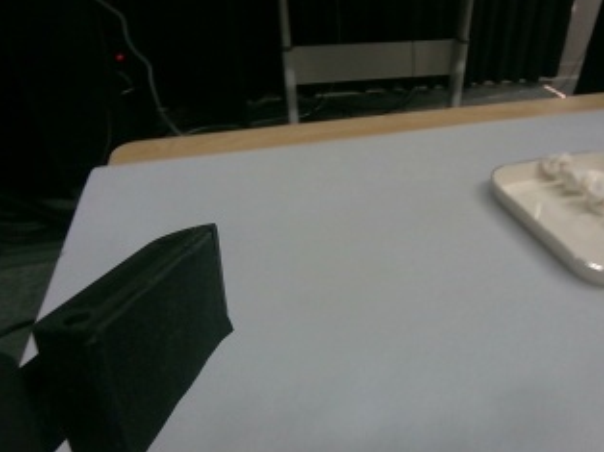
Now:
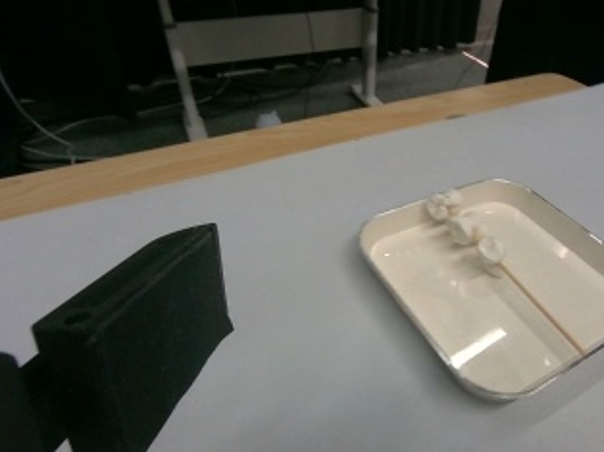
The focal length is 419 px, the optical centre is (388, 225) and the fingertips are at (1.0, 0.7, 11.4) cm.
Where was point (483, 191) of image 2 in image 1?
[587, 160]
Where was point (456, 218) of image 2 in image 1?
[568, 170]
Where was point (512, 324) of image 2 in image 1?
out of view
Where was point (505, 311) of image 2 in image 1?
out of view
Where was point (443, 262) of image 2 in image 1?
[556, 203]
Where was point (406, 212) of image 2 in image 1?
[525, 167]
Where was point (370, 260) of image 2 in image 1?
[502, 190]
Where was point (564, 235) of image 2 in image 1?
out of view
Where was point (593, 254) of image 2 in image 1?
out of view
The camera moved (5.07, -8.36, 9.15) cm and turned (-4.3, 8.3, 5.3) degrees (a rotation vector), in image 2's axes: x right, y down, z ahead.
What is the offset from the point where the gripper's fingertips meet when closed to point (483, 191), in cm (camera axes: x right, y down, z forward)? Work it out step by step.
In image 1: (587, 160)
Lens distortion: small
Corrected for the turn = (587, 160) rotated by (4.3, -8.3, -5.3) degrees = (512, 117)
Parallax in y = 117 − 191 = -74 px
Pixels from centre = 117 − 225 = -108 px
Depth = (focal length × move down − pixels from centre × move ahead) ÷ parallax = (419 × (-8.36) − (-108) × 9.15) ÷ (-74) = (-3502.84 − (-988.2)) ÷ (-74) = -2514.64 ÷ (-74) = 34.0 cm
Right of the camera = (x − centre x) × depth ÷ focal length = (483 − 388) × 34.0 ÷ 419 = 7.7 cm
Down from the camera = (y − centre y) × depth ÷ focal length = (191 − 225) × 34.0 ÷ 419 = -2.8 cm
Offset = (right, down, depth) − fingertips = (7.7, -2.8, 34.0) − (1.0, 0.7, 11.4) = (6.7, -3.5, 22.6) cm
Between the fingers? no
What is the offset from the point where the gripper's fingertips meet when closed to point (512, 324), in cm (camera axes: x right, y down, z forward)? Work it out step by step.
In image 1: out of view, so can't triangulate
Estimated depth ≈ 25.0 cm
Right of the camera = (x − centre x) × depth ÷ focal length = (512 − 388) × 25.0 ÷ 419 = 7.4 cm
Down from the camera = (y − centre y) × depth ÷ focal length = (324 − 225) × 25.0 ÷ 419 = 5.9 cm
Offset = (right, down, depth) − fingertips = (7.4, 5.9, 25.0) − (1.0, 0.7, 11.4) = (6.4, 5.2, 13.6) cm
Between the fingers? no
